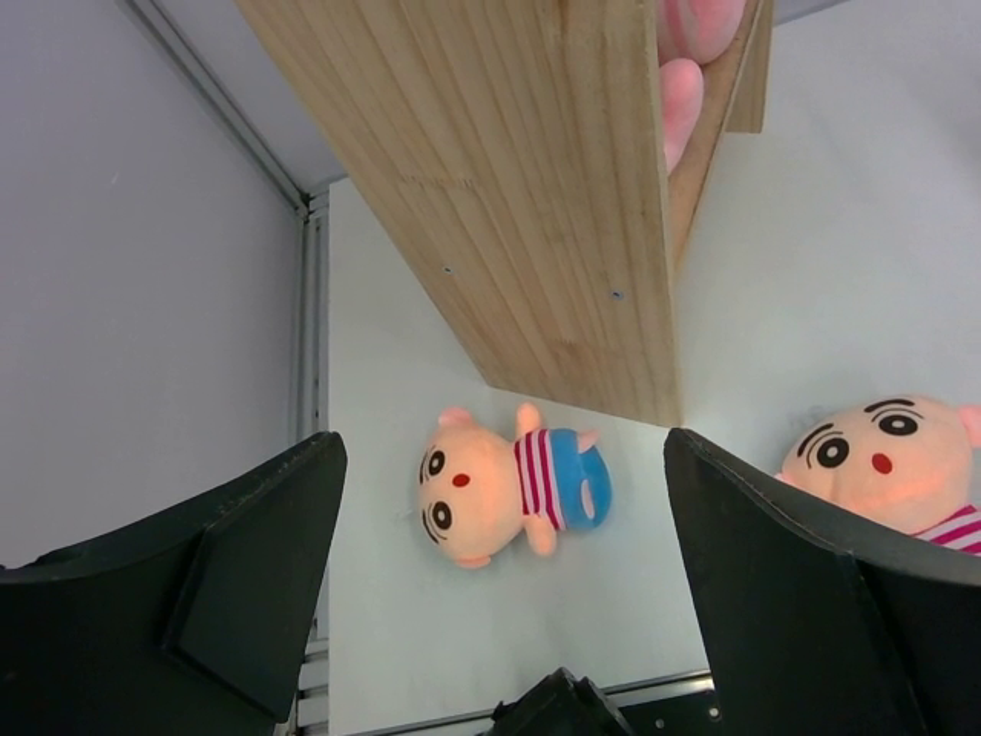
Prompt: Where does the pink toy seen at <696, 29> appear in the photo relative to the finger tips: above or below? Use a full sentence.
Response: In the photo, the pink toy seen at <696, 29> is above the finger tips.

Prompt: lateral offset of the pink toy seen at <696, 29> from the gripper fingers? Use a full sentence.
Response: Centering the tool tip on the pink toy seen at <696, 29> calls for a sideways translation of 130 millimeters to the right.

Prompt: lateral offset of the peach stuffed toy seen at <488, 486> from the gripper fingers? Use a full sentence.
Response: Centering the tool tip on the peach stuffed toy seen at <488, 486> calls for a sideways translation of 11 millimeters to the left.

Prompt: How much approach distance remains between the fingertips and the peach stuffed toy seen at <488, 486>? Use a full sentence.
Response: The remaining forward travel before the fingers are even with the peach stuffed toy seen at <488, 486> is 158 millimeters.

